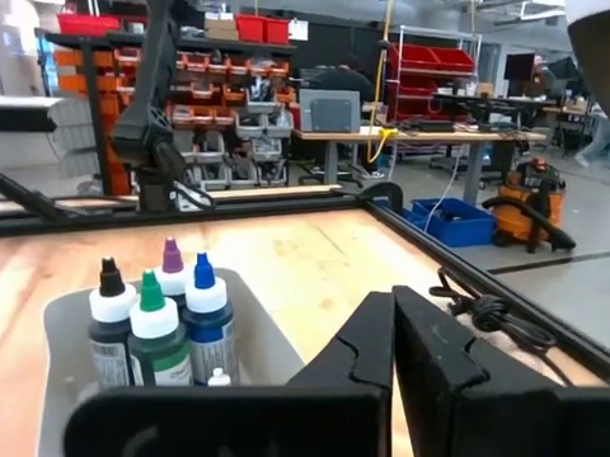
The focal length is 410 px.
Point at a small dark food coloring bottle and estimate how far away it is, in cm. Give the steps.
Location: (173, 273)
Edges: (163, 252), (184, 305)
Size in the image = √((184 − 163)² + (305 − 252)²) = 57 px
Physical size ≈ 4.1 cm
Depth = focal length × physical size ÷ size in the image = 410 × 4.1 ÷ 57 = 29.5 cm
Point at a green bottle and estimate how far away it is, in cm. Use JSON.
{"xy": [159, 344], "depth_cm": 25.4}
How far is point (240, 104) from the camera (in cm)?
214.0
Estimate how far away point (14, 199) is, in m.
0.58
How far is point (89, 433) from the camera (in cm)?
3.5
